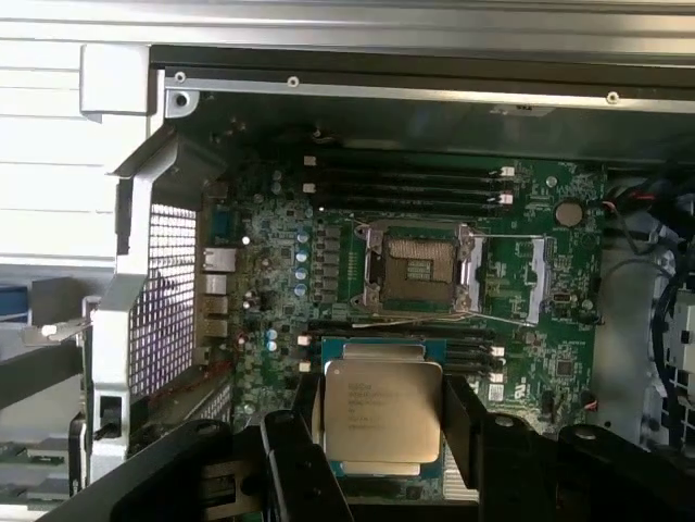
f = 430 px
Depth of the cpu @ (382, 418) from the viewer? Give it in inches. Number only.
5.6

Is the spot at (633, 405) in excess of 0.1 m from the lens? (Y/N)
Y.

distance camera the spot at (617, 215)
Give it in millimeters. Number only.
335

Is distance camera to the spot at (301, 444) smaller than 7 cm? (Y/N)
N.

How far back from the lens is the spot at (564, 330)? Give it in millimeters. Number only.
340

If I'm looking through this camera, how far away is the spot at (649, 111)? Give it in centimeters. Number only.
18.6

